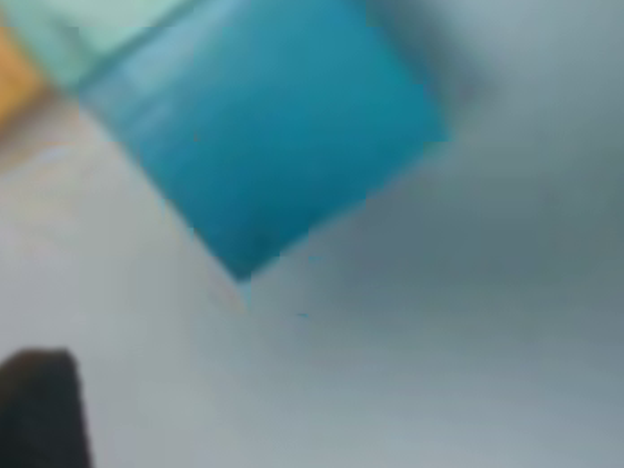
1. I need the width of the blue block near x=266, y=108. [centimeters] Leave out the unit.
3.9
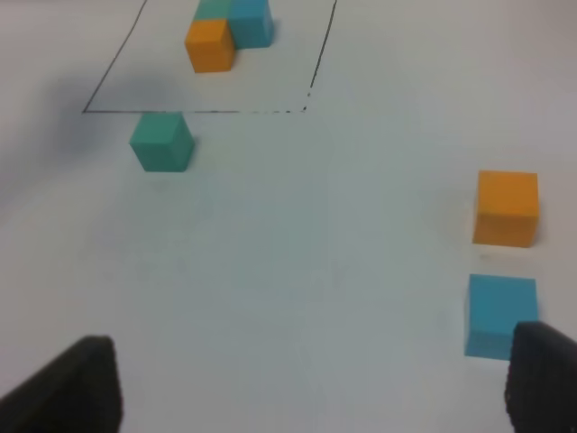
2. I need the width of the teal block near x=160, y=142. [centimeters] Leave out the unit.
5.7
